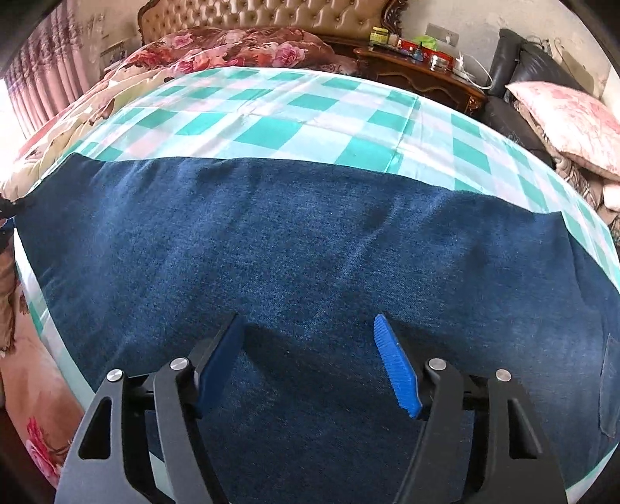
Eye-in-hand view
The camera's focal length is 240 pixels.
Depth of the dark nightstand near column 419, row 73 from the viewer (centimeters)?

68.0

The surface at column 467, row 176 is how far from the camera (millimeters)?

212

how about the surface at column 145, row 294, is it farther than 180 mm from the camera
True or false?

False

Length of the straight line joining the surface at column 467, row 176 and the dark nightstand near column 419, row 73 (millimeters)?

834

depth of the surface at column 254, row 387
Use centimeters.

10.2

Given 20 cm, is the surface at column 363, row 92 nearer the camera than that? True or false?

False

